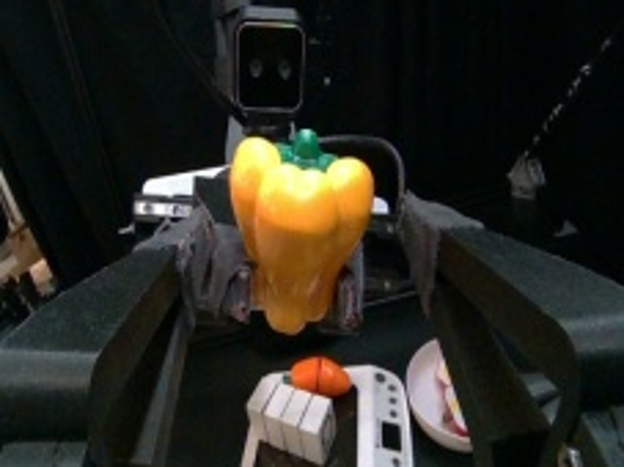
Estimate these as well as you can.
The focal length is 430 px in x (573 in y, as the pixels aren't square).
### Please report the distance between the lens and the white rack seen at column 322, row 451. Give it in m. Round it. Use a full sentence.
The depth of the white rack seen at column 322, row 451 is 0.45 meters.

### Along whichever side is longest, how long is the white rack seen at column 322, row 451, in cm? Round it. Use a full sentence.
Based on the photo, the length of the white rack seen at column 322, row 451 is estimated at 10 centimeters.

